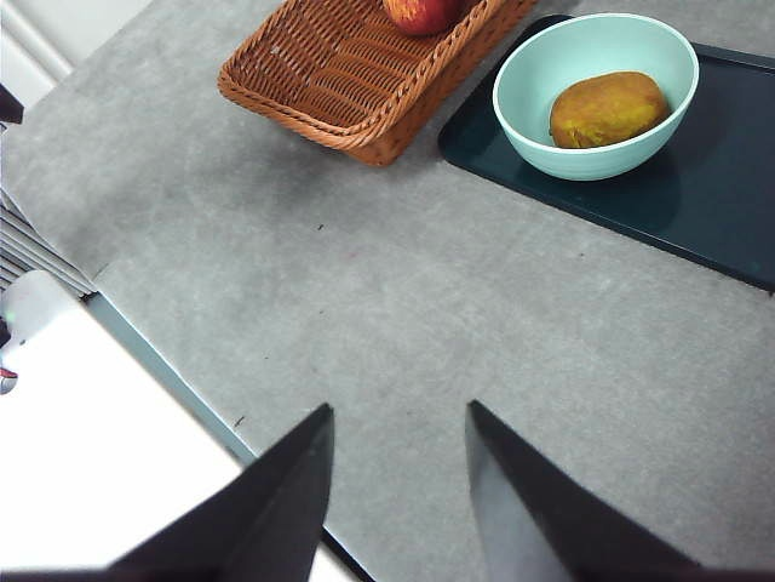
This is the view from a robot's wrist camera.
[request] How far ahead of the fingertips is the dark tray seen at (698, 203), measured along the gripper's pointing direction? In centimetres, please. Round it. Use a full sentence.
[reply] Moving straight along its axis, the tool tip reaches the level of the dark tray seen at (698, 203) after 23 centimetres.
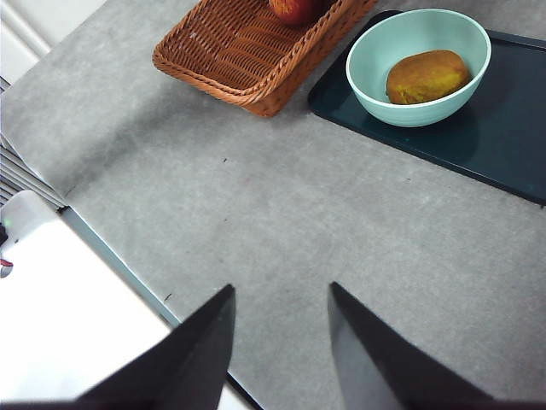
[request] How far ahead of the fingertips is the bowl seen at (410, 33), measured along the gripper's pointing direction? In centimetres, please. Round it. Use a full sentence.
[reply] Moving straight along its axis, the tool tip reaches the level of the bowl seen at (410, 33) after 31 centimetres.
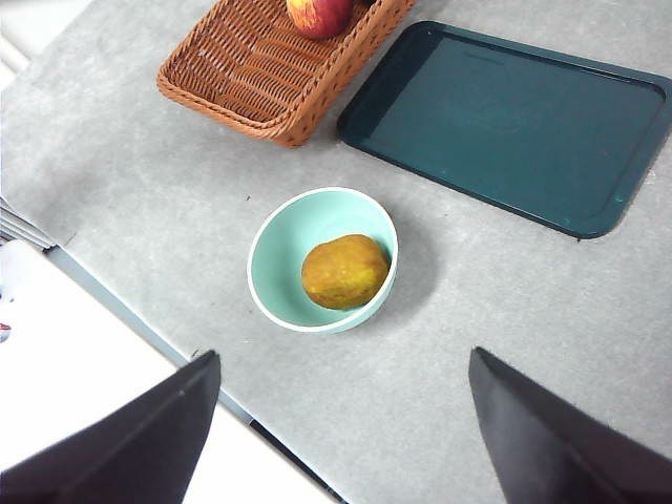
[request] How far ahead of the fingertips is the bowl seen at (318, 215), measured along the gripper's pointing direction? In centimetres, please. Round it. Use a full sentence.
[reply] Moving straight along its axis, the tool tip reaches the level of the bowl seen at (318, 215) after 29 centimetres.
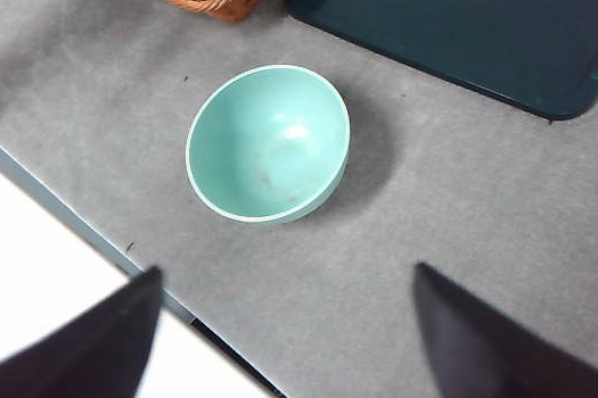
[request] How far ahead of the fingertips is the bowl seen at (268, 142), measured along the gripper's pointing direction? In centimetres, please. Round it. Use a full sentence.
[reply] Moving straight along its axis, the tool tip reaches the level of the bowl seen at (268, 142) after 29 centimetres.
